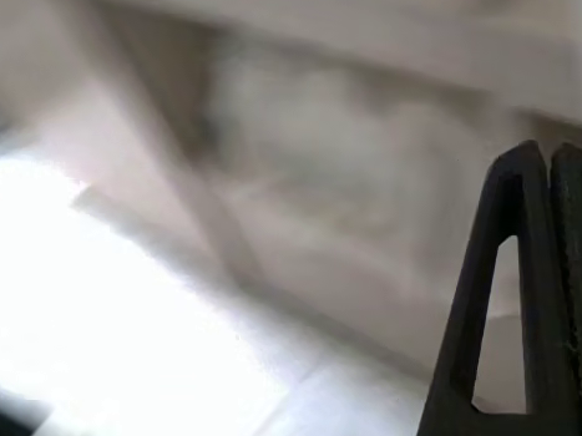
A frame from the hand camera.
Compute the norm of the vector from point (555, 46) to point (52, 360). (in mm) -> About 1636 mm.
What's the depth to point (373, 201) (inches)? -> The depth is 49.8 in.
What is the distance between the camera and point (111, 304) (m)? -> 2.080 m.
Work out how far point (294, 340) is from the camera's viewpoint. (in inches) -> Depth: 69.2 in.
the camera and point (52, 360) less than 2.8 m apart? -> Yes
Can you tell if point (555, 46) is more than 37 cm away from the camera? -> Yes
